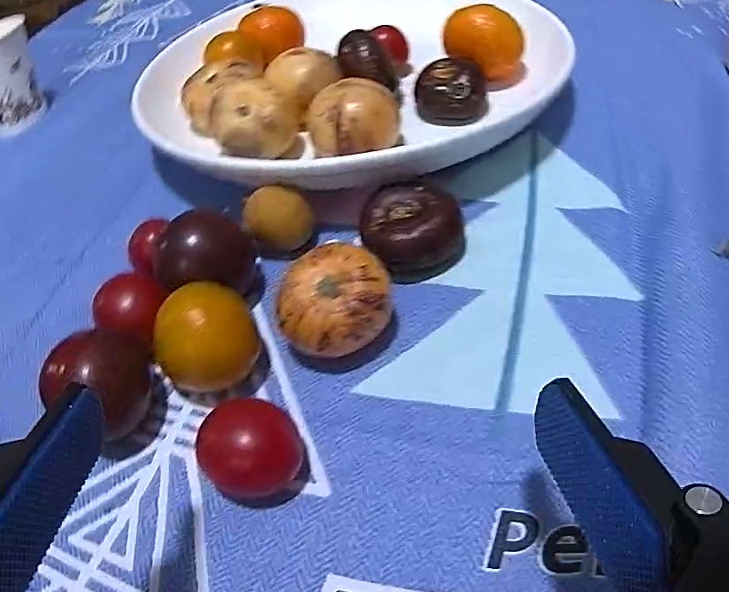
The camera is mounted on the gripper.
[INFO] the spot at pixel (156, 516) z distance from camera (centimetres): 15.9
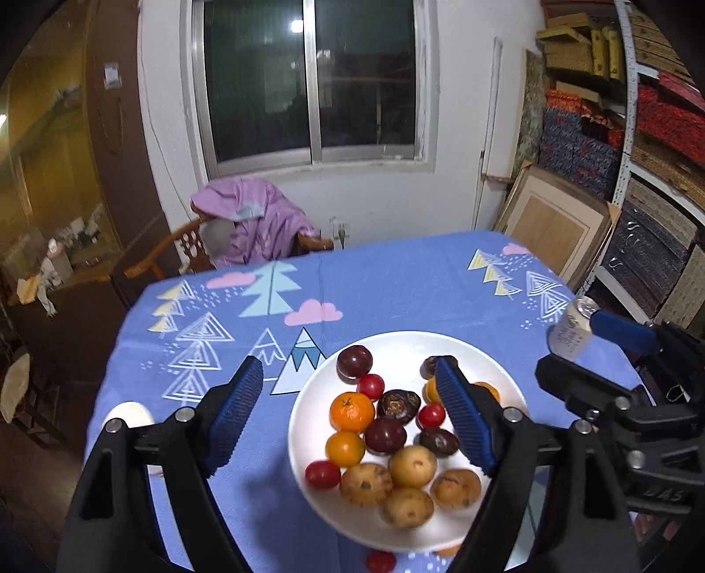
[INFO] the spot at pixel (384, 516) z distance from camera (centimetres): 17.2
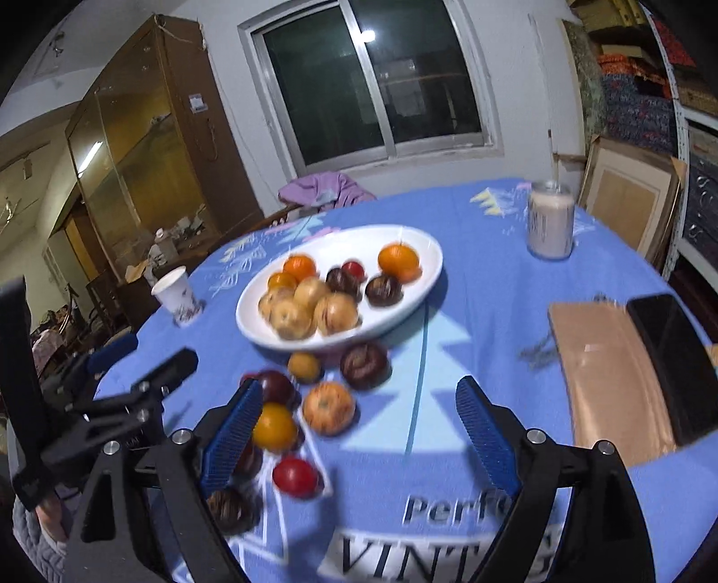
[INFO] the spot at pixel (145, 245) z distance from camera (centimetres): 150.4
